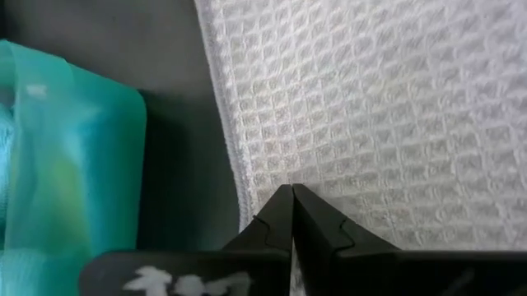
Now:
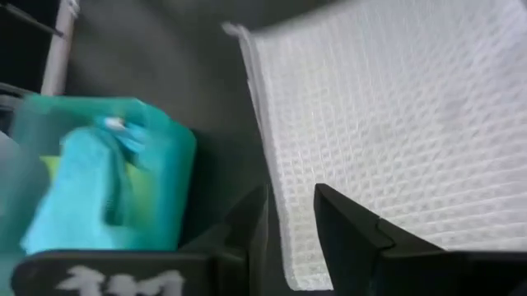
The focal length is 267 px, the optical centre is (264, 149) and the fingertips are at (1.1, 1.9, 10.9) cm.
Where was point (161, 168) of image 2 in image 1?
[82, 151]
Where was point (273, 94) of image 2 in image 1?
[228, 25]
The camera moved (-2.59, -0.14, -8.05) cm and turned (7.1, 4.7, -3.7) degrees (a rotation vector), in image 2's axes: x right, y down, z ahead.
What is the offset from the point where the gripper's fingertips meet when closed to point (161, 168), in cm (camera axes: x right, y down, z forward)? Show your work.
Match in image 1: (82, 151)
Lens distortion: small
With the camera's turn undone = (82, 151) rotated by (-7.1, -4.7, 3.7) degrees = (46, 172)
Disparity in x = 46 - 161 = -115 px
Pixels from centre = 46 - 264 = -218 px
Depth = (focal length * move right - pixels from centre * move ahead) / disparity = (267 * (-2.59) - (-218) * (-8.05)) / (-115) = (-691.53 - 1754.9) / (-115) = -2446.43 / (-115) = 21.3 cm
Right of the camera = (x - centre x) * depth / focal length = (161 - 264) * 21.3 / 267 = -8.2 cm
Down from the camera = (y - centre y) * depth / focal length = (168 - 149) * 21.3 / 267 = 1.5 cm
From the fingertips = (right, down, depth) - fingertips = (-8.2, 1.5, 21.3) - (1.1, 1.9, 10.9) = (-9.3, -0.4, 10.4) cm
Would the fingertips close on that exact spot? no
